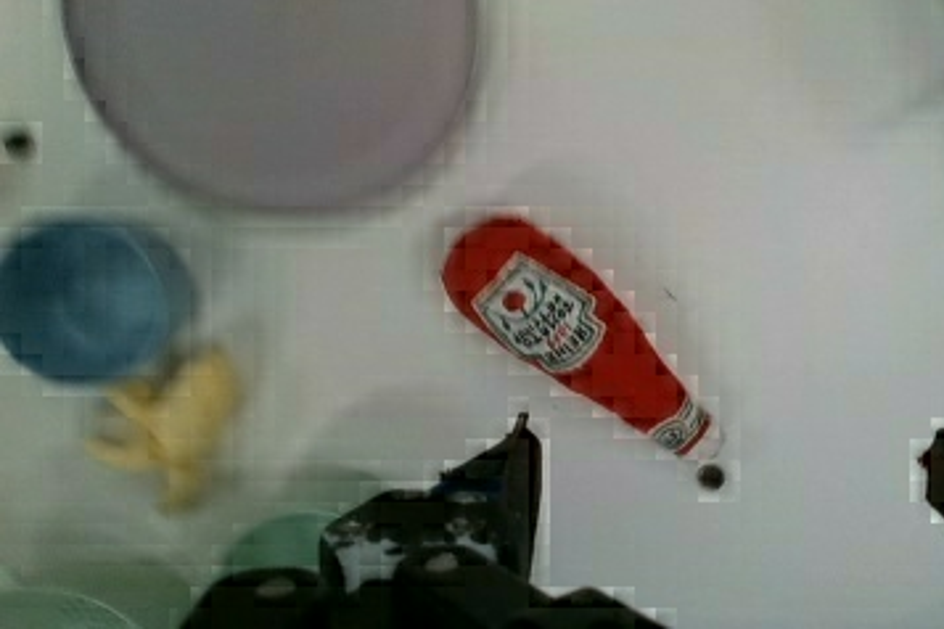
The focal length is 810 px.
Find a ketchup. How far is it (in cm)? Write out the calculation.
Pixel: (527, 292)
Opposite edges: (461, 241), (721, 441)
Apparent size = sqrt((721 - 461)^2 + (441 - 241)^2) = 328 px
True size ≈ 19.0 cm
Depth = focal length * true size / apparent size = 810 * 19.0 / 328 = 46.9 cm
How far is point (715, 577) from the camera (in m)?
0.487
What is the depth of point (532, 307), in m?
0.439
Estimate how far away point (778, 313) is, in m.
0.481
